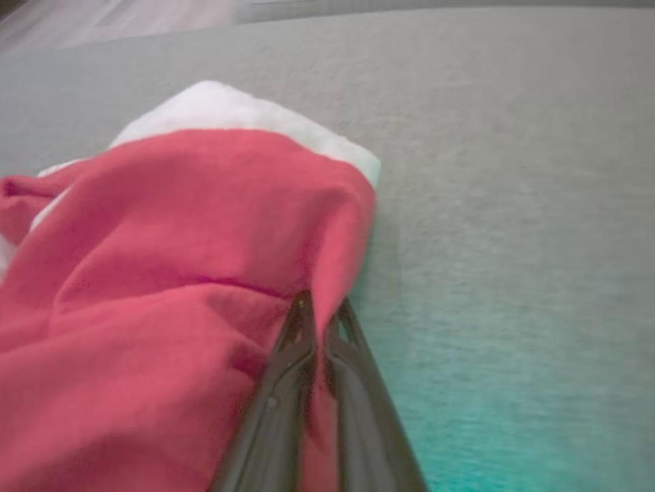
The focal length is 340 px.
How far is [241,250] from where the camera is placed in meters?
0.095

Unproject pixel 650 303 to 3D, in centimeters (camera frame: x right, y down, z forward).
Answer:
(10.4, 1.8, 10.6)

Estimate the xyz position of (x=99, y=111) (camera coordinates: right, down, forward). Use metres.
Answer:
(-0.143, -0.085, 0.210)

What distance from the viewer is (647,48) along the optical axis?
0.194m

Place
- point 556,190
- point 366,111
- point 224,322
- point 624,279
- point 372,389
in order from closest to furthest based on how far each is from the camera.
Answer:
1. point 372,389
2. point 224,322
3. point 624,279
4. point 556,190
5. point 366,111

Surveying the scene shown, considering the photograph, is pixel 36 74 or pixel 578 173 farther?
pixel 36 74

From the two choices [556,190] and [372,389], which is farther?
[556,190]

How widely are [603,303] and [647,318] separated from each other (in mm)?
13

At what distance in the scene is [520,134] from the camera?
155mm

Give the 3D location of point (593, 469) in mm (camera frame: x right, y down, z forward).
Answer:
(71, 59, 84)

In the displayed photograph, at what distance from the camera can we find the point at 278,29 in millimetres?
258

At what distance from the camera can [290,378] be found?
68mm

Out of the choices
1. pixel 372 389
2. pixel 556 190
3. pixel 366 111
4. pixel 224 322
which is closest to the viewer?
pixel 372 389

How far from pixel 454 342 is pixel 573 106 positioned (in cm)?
13.6

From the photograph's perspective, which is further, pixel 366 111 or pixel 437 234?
pixel 366 111

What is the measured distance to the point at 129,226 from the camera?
98 mm

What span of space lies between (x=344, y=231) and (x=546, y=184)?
95 mm

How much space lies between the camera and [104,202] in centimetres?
9.8

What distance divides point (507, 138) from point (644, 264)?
0.240 feet

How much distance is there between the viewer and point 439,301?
113 millimetres

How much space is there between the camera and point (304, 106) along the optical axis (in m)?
0.183

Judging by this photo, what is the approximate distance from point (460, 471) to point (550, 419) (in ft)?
0.097
